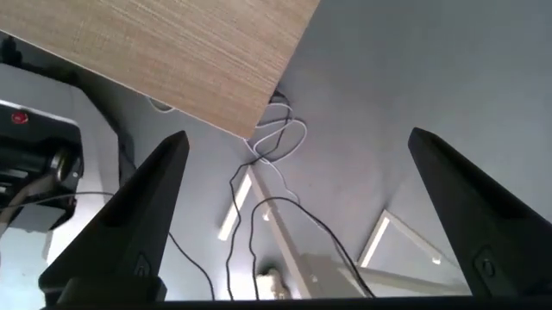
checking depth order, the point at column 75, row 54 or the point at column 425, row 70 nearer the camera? Comparing the point at column 75, row 54 and the point at column 425, row 70, the smaller distance from the camera belongs to the point at column 75, row 54.
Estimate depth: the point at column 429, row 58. From where the picture was taken, the point at column 429, row 58 is about 1138 mm away.
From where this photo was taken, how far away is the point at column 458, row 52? The photo places the point at column 458, row 52 at a depth of 1152 mm.
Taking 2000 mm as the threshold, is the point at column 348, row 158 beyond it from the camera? Nope.
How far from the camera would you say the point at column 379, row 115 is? The distance between the camera and the point at column 379, row 115 comes out to 1160 mm.
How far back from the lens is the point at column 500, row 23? From where the picture was taken, the point at column 500, row 23 is about 1148 mm away.
